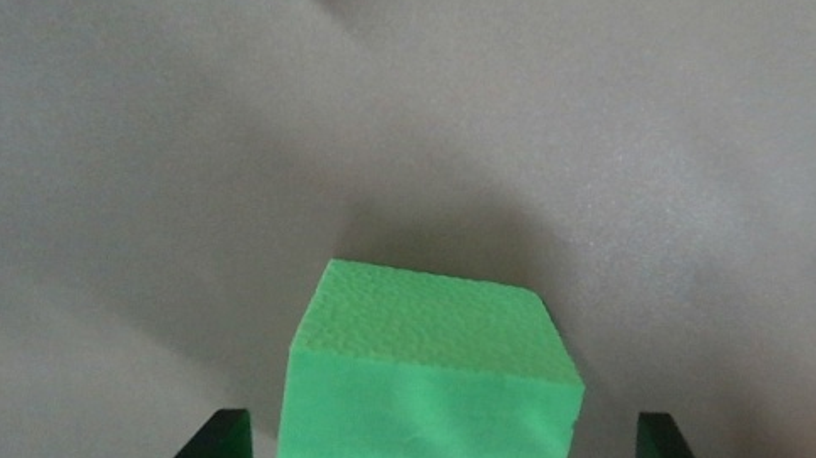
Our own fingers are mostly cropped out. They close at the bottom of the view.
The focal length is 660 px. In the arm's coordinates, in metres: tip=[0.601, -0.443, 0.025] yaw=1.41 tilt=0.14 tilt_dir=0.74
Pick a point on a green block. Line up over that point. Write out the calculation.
Green block: at (421, 457)
Going straight down, the gripper lands at: (444, 449)
Error right in the image ≈ -0.005 m
Error up in the image ≈ 0.015 m
Image right, in the arm's axes = (cos(yaw), sin(yaw)) = (cos(1.41), sin(1.41)) = (0.160, 0.987)
Image up, in the arm's axes = (-sin(yaw), cos(yaw)) = (-0.987, 0.160)
Move = error right × image right + error up × image up = -0.005 × (0.160, 0.987) + 0.015 × (-0.987, 0.160) = (-0.016, -0.003) m
Target = tip + move = (0.601, -0.443) + (-0.016, -0.003) = (0.585, -0.446) m
Distance to move = √((-0.016)² + (-0.003)²) = 0.016 m
Lined up to begin with (within 0.02 m)? 0.016 < 0.02, so yes
